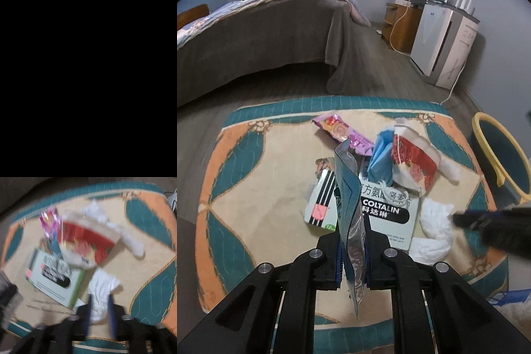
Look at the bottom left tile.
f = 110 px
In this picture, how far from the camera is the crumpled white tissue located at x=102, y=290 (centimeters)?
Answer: 16.2 centimeters or so.
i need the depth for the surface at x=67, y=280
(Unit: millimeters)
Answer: Depth: 171 millimeters.
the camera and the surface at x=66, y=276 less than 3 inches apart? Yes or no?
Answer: no
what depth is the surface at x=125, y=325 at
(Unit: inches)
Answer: 2.7 inches, roughly.
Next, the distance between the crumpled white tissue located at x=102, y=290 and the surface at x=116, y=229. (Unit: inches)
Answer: Around 4.0 inches, point to point.
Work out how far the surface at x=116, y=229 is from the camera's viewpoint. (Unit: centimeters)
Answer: 16.7 centimeters, roughly.
